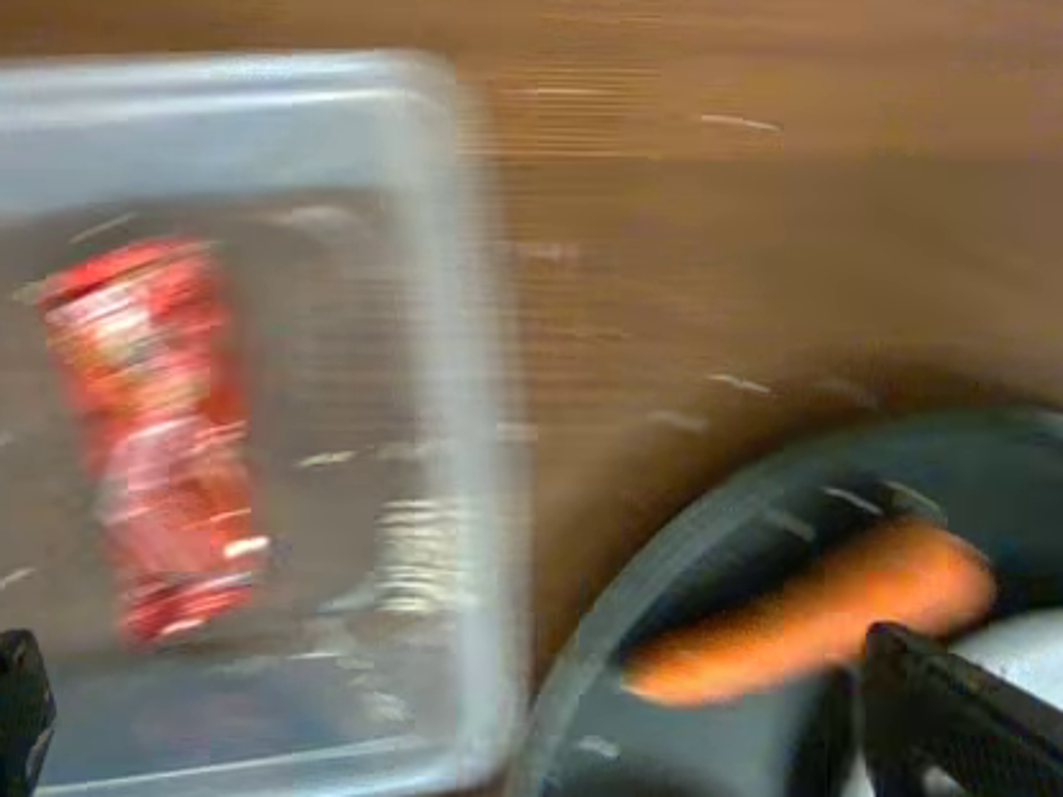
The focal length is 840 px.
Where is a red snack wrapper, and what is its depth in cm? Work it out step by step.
Location: (134, 311)
Edges: (119, 250), (212, 615)
Apparent span = √((212 - 119)² + (615 - 250)²) = 377 px
Actual span ≈ 13.1 cm
Distance from the camera = focal length · actual span / apparent span = 840 · 13.1 / 377 = 29.2 cm
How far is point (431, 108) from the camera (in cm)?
30.6
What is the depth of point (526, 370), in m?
0.310
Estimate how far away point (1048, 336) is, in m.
0.327
